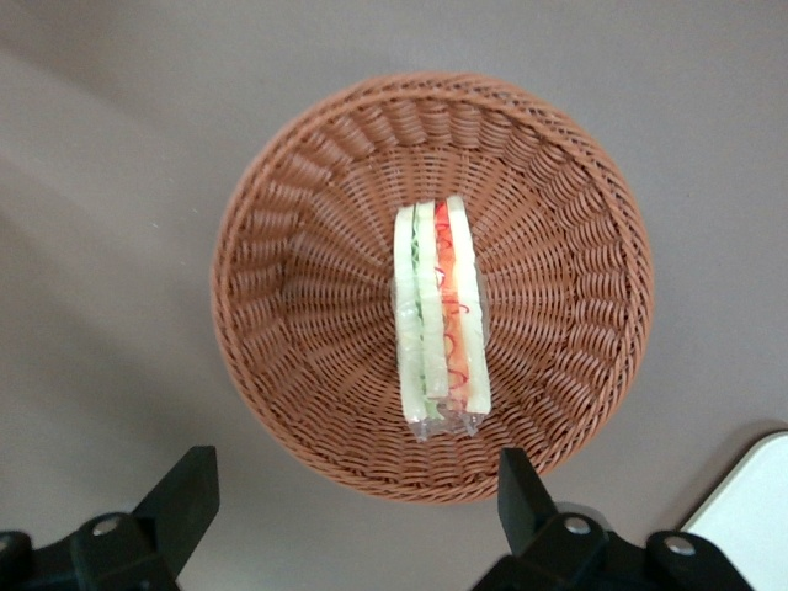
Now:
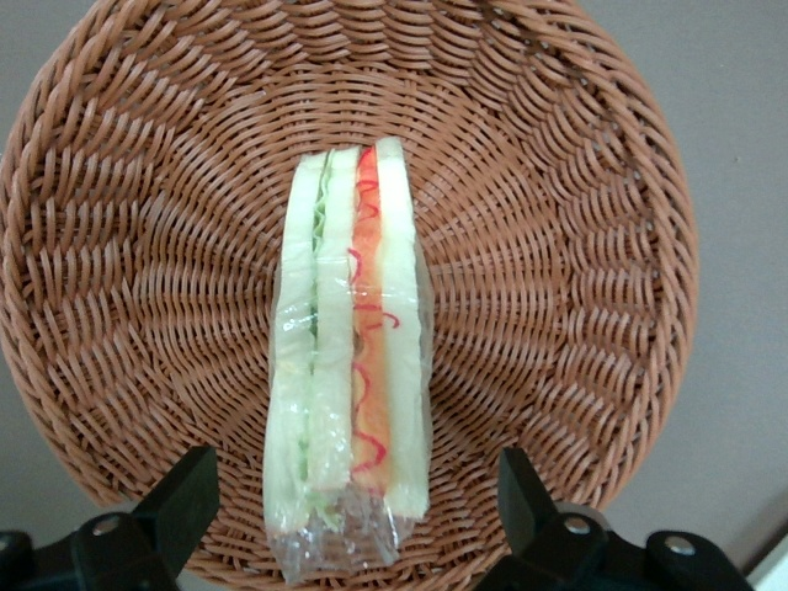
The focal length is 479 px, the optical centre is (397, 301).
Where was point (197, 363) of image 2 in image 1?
[324, 344]
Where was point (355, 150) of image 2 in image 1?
[432, 204]
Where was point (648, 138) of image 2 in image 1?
[617, 194]
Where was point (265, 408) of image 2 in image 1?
[370, 373]
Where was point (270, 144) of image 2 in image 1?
[375, 200]
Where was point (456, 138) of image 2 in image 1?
[495, 191]
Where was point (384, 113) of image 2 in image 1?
[449, 177]
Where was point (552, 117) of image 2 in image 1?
[557, 178]
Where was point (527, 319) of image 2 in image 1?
[547, 308]
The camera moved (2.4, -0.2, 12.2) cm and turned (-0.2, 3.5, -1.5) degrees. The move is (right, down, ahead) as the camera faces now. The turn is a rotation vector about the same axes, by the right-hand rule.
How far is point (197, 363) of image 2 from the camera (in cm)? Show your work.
In image 1: (324, 344)
Lens distortion: small
With the camera's turn undone = (324, 344) rotated by (0.2, -3.5, 1.5) degrees = (293, 340)
Shift in x = 293 − 197 = 96 px
Pixels from centre = 293 − 397 = -104 px
Depth = (focal length × move right − pixels from centre × move ahead) / shift = (479 × 2.4 − (-104) × 12.2) / 96 = (1149.6 − (-1268.8)) / 96 = 2418.4 / 96 = 25.2 cm
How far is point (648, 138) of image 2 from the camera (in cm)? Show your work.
In image 1: (617, 194)
Lens distortion: small
With the camera's turn undone = (617, 194) rotated by (0.2, -3.5, 1.5) degrees = (585, 200)
Shift in x = 585 − 648 = -63 px
Pixels from centre = 585 − 397 = 188 px
Depth = (focal length × move right − pixels from centre × move ahead) / shift = (479 × 2.4 − 188 × 12.2) / (-63) = (1149.6 − 2293.6) / (-63) = -1144 / (-63) = 18.2 cm
